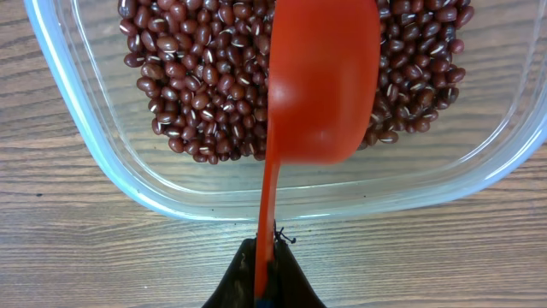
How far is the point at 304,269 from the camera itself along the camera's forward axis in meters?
0.22

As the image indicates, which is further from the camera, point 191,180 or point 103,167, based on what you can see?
point 191,180

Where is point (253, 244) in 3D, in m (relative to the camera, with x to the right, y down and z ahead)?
(-0.006, 0.029, 0.087)

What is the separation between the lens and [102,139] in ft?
0.32

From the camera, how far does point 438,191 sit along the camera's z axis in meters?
0.10

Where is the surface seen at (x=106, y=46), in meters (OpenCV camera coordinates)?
(-0.092, -0.059, 0.153)

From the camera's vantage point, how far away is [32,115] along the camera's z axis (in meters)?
0.17

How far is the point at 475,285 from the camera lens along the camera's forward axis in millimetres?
217

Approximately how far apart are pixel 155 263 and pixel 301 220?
0.411 feet

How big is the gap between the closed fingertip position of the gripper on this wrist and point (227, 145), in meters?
0.06

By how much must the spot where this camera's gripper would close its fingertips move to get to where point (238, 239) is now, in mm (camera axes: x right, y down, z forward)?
(-25, 31, 114)

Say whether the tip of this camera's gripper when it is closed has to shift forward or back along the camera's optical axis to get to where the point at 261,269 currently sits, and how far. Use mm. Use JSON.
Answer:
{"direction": "back", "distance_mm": 24}

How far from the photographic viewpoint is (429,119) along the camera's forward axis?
0.12m

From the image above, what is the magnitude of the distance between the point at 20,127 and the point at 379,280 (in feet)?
0.91

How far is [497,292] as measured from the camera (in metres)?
0.22

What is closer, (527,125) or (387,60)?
(527,125)

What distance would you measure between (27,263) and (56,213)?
0.226ft

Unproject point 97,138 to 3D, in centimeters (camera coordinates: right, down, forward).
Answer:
(-6.0, -0.5, 9.6)

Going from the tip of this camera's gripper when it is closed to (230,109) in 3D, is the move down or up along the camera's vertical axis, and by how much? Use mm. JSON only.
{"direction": "up", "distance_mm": 54}

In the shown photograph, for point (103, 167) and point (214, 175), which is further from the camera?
point (214, 175)

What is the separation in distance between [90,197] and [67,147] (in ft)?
0.13

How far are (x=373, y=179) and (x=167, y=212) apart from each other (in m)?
0.13

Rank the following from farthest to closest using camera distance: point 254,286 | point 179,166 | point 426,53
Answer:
point 179,166 > point 426,53 > point 254,286

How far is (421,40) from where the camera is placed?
113 millimetres

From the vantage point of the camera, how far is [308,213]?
19.4cm

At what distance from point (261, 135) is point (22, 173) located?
0.590ft

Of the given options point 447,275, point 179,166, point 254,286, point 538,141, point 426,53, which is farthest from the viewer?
point 447,275
